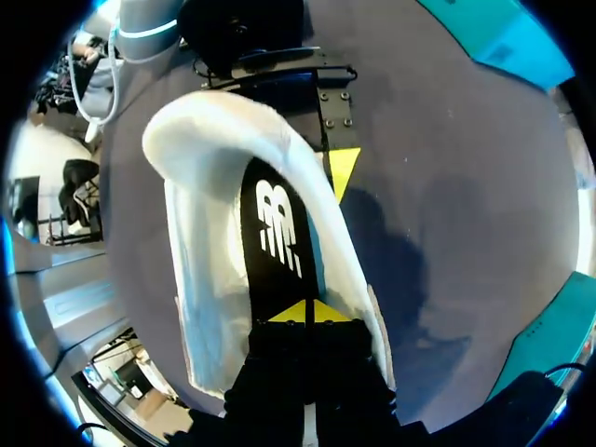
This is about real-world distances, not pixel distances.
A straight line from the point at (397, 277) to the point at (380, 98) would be 0.159 metres long.
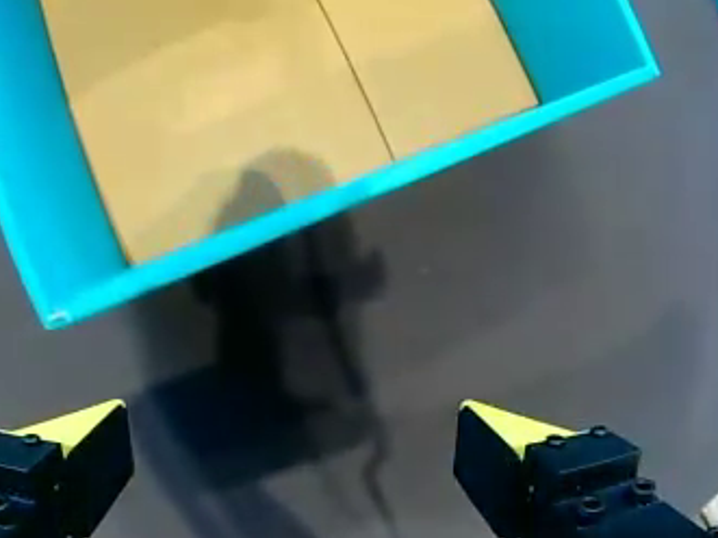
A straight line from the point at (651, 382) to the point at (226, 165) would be 0.482 metres long.
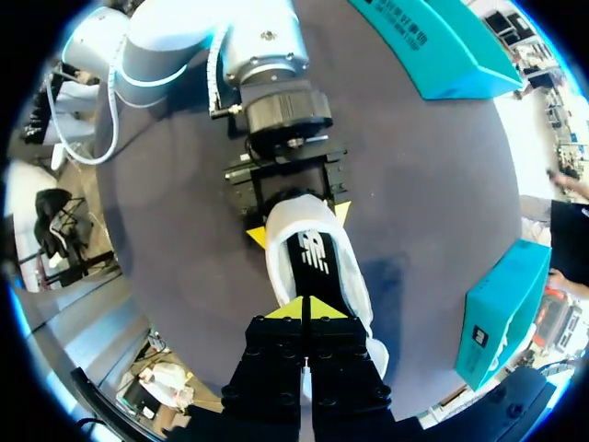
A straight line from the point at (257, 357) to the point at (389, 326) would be 0.316 metres long.
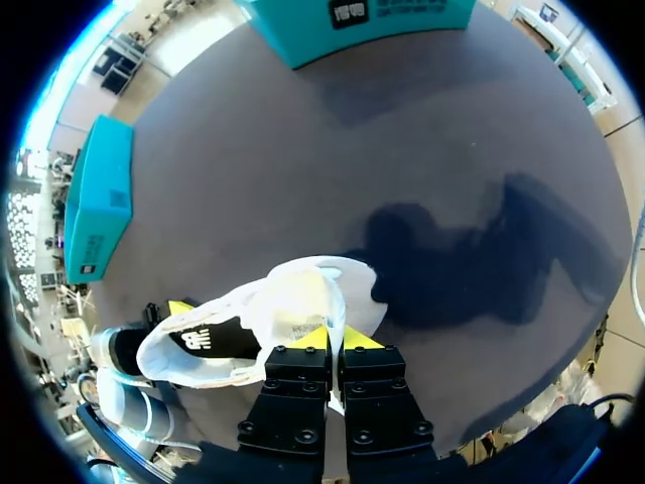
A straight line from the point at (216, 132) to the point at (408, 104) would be 0.266 metres long.
